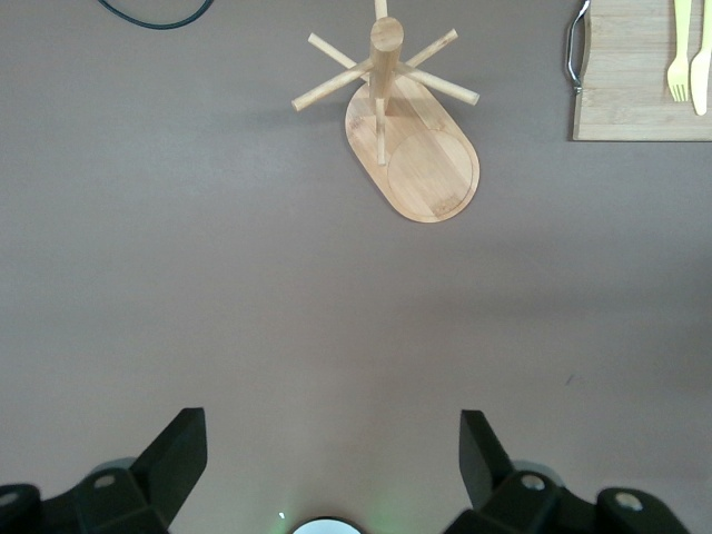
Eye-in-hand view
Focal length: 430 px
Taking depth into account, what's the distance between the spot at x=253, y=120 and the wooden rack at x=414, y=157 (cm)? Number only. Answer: 23.1
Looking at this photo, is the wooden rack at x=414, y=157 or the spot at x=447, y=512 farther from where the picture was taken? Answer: spot at x=447, y=512
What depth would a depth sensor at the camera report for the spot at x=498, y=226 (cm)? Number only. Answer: 62.5
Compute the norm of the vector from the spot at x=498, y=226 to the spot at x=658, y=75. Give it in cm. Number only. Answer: 28.1
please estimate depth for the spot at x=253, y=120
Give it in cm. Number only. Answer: 60.2
